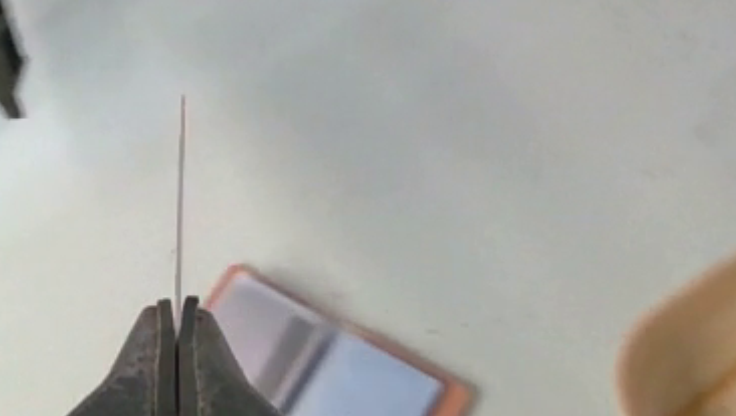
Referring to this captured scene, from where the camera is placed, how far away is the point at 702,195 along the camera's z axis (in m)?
0.422

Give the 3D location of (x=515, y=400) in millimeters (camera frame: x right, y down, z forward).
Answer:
(63, 86, 405)

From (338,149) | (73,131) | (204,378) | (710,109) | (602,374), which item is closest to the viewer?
(204,378)

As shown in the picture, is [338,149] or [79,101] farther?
[79,101]

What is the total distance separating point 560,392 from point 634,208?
0.093 m

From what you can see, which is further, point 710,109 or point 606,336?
point 710,109

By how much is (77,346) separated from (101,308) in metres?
0.028

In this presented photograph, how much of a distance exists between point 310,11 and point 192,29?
0.096 m

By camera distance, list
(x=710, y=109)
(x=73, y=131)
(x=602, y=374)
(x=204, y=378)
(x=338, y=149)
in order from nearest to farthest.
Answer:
(x=204, y=378) < (x=602, y=374) < (x=710, y=109) < (x=338, y=149) < (x=73, y=131)

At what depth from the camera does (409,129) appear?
49.8cm

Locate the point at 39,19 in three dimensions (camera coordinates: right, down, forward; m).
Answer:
(-0.276, -0.160, 0.696)

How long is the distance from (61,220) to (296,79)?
7.39 inches

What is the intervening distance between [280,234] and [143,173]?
12.3cm

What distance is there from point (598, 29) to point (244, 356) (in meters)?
0.250

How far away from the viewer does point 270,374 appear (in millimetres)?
441

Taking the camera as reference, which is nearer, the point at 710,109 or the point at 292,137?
the point at 710,109

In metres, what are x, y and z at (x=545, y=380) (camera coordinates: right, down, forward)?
(0.075, 0.077, 0.405)

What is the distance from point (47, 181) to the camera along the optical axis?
0.594 metres

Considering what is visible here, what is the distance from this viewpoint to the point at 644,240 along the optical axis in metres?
0.421

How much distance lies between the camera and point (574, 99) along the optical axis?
1.540 ft

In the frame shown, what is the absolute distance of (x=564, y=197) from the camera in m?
0.444

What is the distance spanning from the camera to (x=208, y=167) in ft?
1.779

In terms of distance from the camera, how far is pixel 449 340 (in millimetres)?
430
